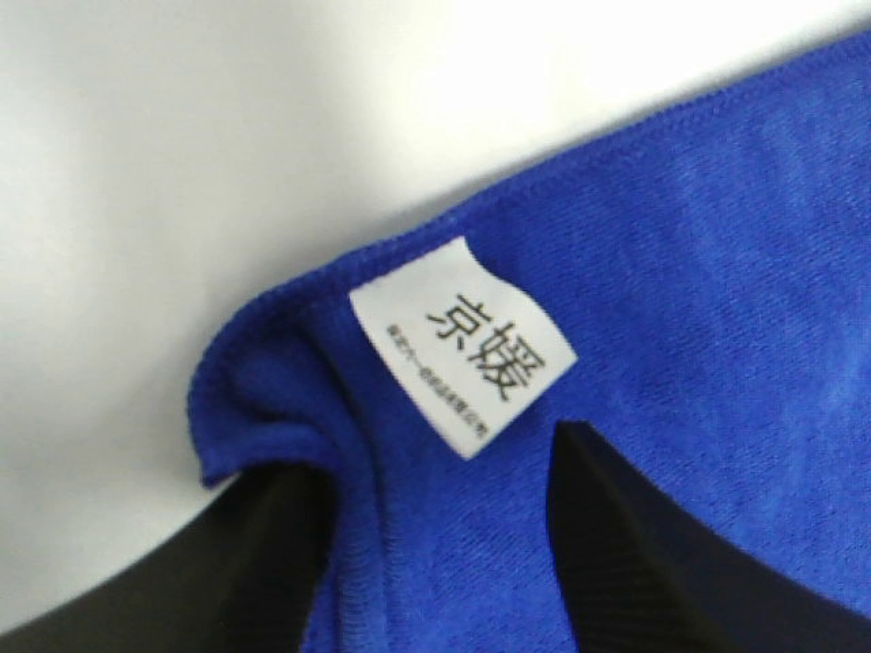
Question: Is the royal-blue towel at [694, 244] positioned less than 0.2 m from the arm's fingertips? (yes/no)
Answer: yes

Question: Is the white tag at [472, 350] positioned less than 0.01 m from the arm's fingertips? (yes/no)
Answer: no

